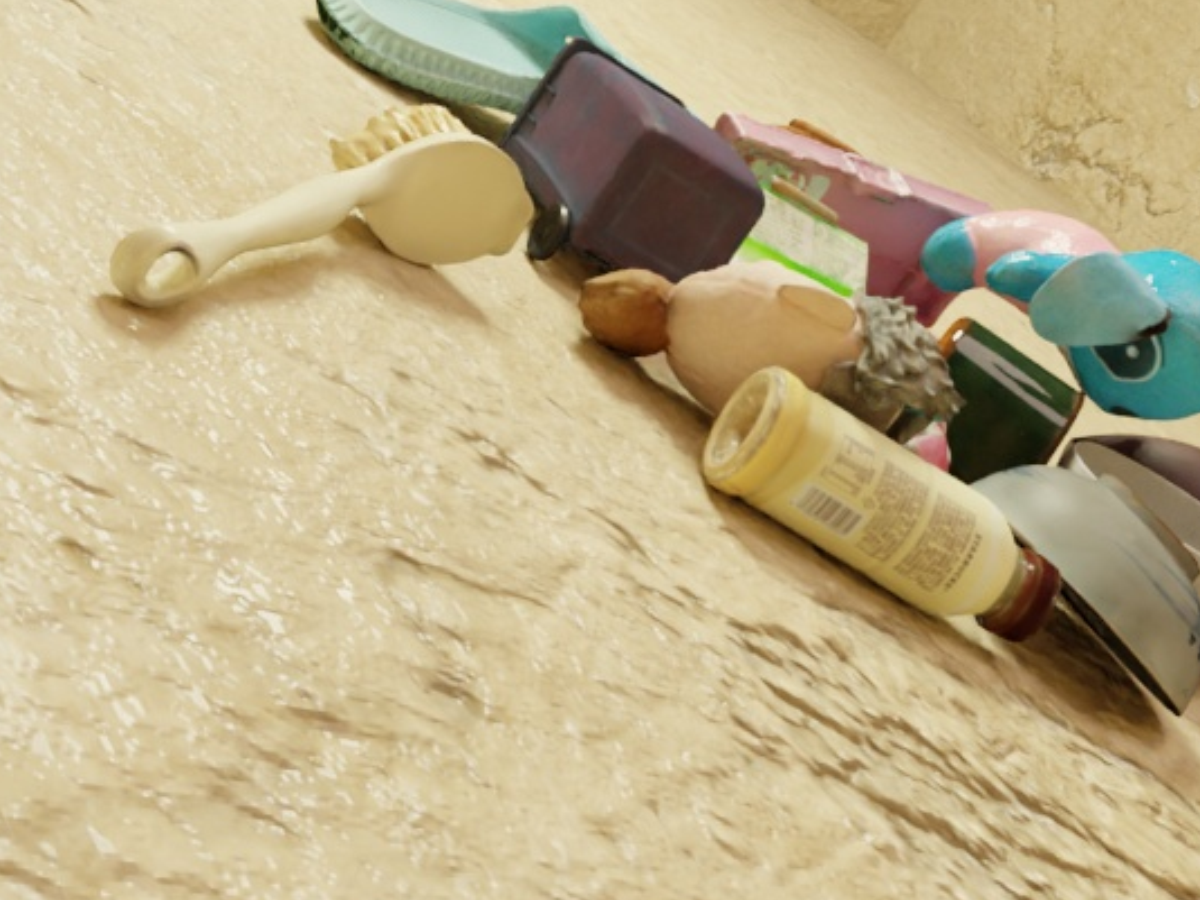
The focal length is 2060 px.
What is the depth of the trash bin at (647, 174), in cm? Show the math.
Edge pixels: (514, 118), (728, 262)
True span parallel to the image plane ≈ 13.1 cm
Span in pixels = √((728 − 514)² + (262 − 118)²) = 258 px
Depth = focal length × true span / span in pixels = 2060 × 13.1 / 258 = 104.6 cm
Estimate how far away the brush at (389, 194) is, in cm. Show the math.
Edge pixels: (109, 263), (533, 204)
True span parallel to the image plane ≈ 15.6 cm
Span in pixels = √((533 − 109)² + (263 − 204)²) = 428 px
Depth = focal length × true span / span in pixels = 2060 × 15.6 / 428 = 75.1 cm
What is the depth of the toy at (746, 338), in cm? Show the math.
Edge pixels: (583, 319), (946, 363)
True span parallel to the image plane ≈ 16.3 cm
Span in pixels = √((946 − 583)² + (363 − 319)²) = 366 px
Depth = focal length × true span / span in pixels = 2060 × 16.3 / 366 = 91.7 cm
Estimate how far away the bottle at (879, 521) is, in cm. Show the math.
Edge pixels: (717, 412), (1046, 620)
True span parallel to the image plane ≈ 16.5 cm
Span in pixels = √((1046 − 717)² + (620 − 412)²) = 389 px
Depth = focal length × true span / span in pixels = 2060 × 16.5 / 389 = 87.4 cm
